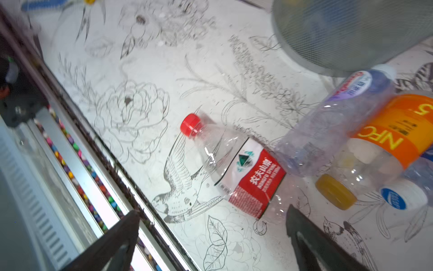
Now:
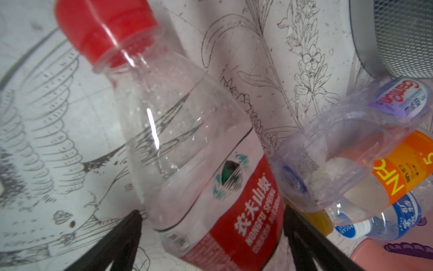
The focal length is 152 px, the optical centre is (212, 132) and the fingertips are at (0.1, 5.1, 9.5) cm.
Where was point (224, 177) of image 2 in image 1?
[242, 162]
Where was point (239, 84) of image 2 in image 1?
[244, 125]
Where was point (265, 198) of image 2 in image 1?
[268, 168]
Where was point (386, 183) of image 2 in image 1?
[380, 142]
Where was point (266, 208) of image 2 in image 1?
[268, 172]
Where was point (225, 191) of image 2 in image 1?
[243, 168]
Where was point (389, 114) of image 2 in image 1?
[338, 101]
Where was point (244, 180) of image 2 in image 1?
[254, 162]
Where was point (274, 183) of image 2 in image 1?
[275, 161]
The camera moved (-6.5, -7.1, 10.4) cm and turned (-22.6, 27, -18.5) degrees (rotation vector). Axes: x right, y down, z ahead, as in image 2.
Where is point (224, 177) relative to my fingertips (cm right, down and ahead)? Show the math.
Match in image 1: (242, 162)
Lens distortion: small
Corrected for the turn = (242, 162) rotated by (22.6, -27, 18.5) degrees = (168, 97)
Parallax in y = 97 - 177 = -80 px
Pixels from centre = 97 - 132 = -35 px
Depth = (focal length · move down - pixels from centre · move ahead) / parallax = (152 · (-7.1) - (-35) · 10.4) / (-80) = (-1079.2 - (-364)) / (-80) = -715.2 / (-80) = 8.9 cm
Right of the camera ≈ 0.7 cm
Down from the camera ≈ 2.4 cm
Offset = (right, down, depth) - fingertips = (0.7, 2.4, 8.9) - (0.1, 5.1, 9.5) = (0.6, -2.7, -0.6) cm
If I closed now, would that point be between the fingertips? no
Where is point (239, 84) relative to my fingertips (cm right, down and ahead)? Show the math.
Match in image 1: (244, 125)
Lens distortion: small
Corrected for the turn = (244, 125) rotated by (22.6, -27, 18.5) degrees = (182, 60)
Parallax in x = 182 - 239 = -57 px
Pixels from centre = 182 - 212 = -30 px
Depth = (focal length · move right - pixels from centre · move ahead) / parallax = (152 · (-6.5) - (-30) · 10.4) / (-57) = (-988 - (-312)) / (-57) = -676 / (-57) = 11.9 cm
Right of the camera ≈ 2.1 cm
Down from the camera ≈ -3.5 cm
Offset = (right, down, depth) - fingertips = (2.1, -3.5, 11.9) - (0.1, 5.1, 9.5) = (2.0, -8.6, 2.4) cm
If I closed now, would that point be between the fingertips? no
